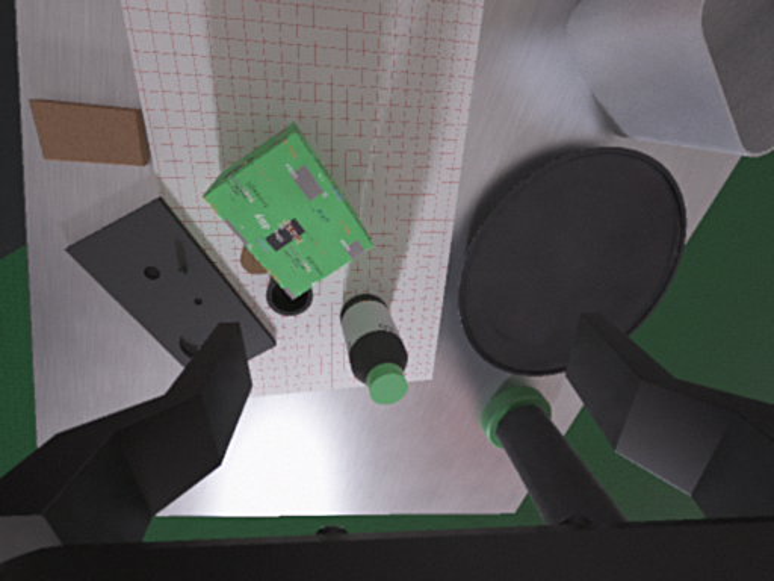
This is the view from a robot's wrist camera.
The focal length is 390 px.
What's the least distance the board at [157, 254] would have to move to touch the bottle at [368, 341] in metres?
0.065 metres
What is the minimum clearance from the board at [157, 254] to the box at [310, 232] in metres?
0.048 metres
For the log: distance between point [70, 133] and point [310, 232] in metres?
0.174 metres
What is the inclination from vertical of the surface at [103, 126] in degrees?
90 deg
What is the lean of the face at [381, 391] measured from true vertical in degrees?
90 deg
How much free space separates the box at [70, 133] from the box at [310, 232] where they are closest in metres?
0.049 metres
